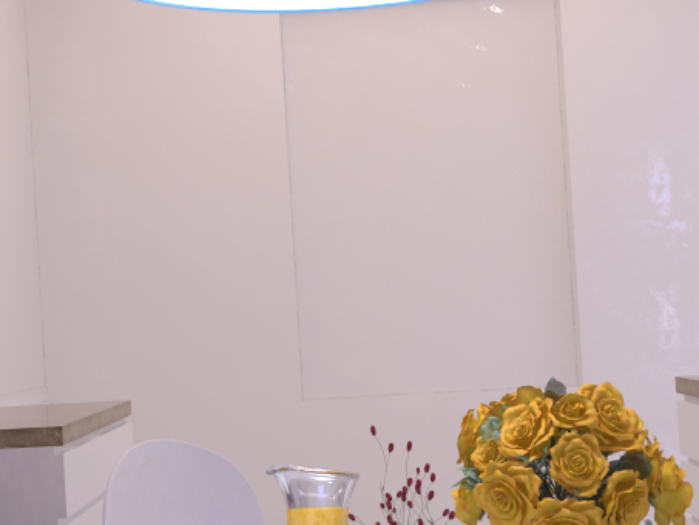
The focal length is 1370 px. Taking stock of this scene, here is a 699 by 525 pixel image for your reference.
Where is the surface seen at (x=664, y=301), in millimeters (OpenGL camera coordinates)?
(1362, -174, -6118)

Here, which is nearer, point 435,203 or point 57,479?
point 57,479

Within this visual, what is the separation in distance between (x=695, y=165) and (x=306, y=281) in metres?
1.77

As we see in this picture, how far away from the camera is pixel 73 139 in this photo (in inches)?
241

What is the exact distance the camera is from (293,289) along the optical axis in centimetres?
611

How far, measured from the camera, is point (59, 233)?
6.11 meters

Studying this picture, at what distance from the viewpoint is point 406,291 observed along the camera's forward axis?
246 inches

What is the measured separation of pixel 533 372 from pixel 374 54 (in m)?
1.61

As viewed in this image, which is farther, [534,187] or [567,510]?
[534,187]

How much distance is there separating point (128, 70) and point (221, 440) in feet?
5.64

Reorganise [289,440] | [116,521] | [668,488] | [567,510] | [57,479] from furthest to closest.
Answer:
[289,440], [57,479], [116,521], [668,488], [567,510]

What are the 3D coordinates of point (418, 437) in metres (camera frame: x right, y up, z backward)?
(0.30, -0.77, -6.08)

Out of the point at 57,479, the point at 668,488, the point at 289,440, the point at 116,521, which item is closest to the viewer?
the point at 668,488

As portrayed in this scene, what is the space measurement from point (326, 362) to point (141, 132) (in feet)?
4.39

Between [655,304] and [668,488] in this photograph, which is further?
[655,304]

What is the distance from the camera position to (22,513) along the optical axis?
10.1 ft

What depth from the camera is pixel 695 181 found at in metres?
6.14

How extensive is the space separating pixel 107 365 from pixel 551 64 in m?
2.41

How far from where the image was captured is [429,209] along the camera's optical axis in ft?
20.6

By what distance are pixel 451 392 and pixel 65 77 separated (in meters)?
2.24

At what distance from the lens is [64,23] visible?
6.15m

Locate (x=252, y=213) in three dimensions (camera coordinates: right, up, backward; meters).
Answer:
(-0.44, 0.22, -6.12)

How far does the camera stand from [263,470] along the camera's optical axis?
6074 millimetres
